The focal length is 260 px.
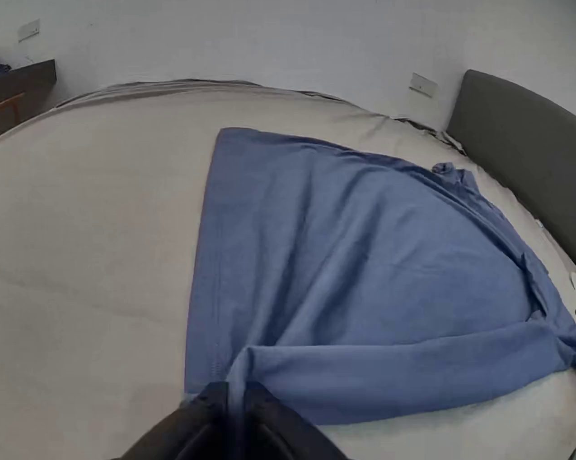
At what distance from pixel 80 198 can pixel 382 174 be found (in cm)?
43.9

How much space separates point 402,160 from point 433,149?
522 mm

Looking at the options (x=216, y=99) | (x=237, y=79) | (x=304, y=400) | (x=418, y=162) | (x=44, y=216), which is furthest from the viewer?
(x=237, y=79)

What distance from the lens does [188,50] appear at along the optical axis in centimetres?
100.6

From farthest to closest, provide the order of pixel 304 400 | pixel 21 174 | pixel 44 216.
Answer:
pixel 21 174
pixel 44 216
pixel 304 400

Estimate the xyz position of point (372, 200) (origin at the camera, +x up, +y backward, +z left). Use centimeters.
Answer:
(4.2, -33.2, -11.2)

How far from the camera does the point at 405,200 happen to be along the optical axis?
0.362 meters

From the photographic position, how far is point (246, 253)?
0.686 ft

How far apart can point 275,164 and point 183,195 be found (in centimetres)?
14.8

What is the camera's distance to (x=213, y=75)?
1.111 m

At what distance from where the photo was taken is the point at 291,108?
76.1 centimetres

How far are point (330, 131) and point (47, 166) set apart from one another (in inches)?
23.24

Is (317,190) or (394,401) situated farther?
(317,190)

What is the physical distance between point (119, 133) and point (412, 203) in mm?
515

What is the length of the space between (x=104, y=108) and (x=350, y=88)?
1.144 metres

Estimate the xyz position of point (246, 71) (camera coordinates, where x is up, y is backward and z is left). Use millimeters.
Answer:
(792, -1127, 162)

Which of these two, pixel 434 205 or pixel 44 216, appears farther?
pixel 434 205

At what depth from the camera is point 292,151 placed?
16.05 inches

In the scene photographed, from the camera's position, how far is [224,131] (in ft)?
1.423

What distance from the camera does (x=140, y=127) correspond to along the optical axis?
17.10 inches

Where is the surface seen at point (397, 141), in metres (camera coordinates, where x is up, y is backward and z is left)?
(0.280, -0.739, -0.344)

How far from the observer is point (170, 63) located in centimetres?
102.7

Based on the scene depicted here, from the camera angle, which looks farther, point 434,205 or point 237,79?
point 237,79
